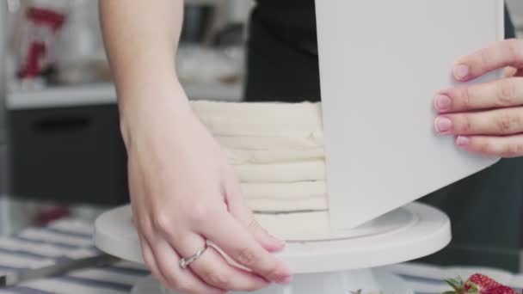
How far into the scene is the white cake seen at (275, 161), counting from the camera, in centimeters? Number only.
93.2
